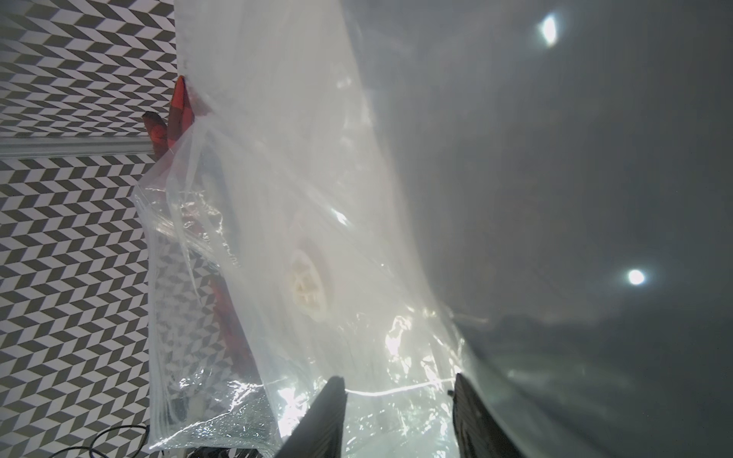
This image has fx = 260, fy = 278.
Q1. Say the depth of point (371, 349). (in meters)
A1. That's 0.140 m.

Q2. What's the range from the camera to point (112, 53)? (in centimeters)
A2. The depth is 39.8 cm.

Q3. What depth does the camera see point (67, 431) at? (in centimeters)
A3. About 54.8 cm.

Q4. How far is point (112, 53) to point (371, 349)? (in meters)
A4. Looks like 0.571 m.

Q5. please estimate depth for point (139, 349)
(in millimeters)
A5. 627 mm from the camera.

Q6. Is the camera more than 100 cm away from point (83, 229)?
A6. No.

